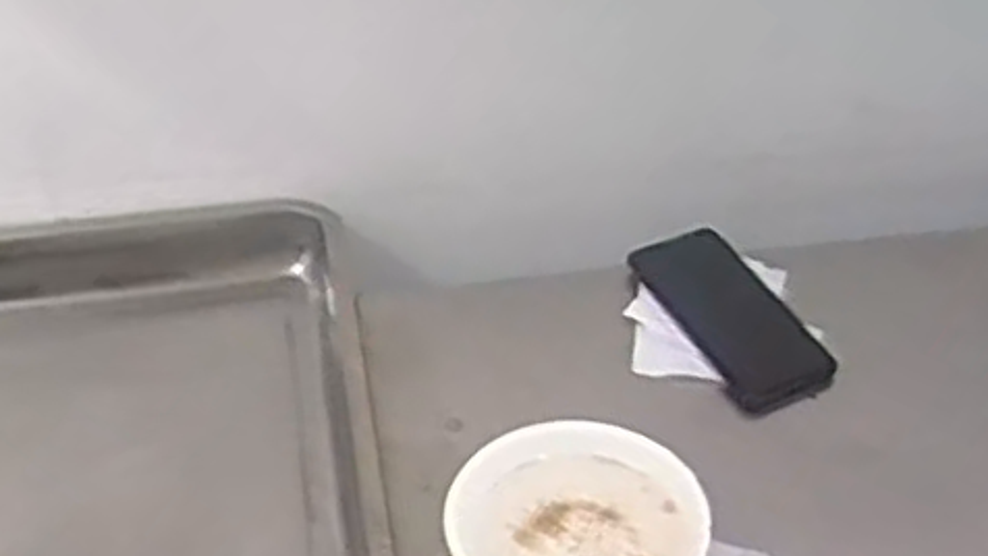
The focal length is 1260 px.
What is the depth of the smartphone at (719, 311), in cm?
91.3
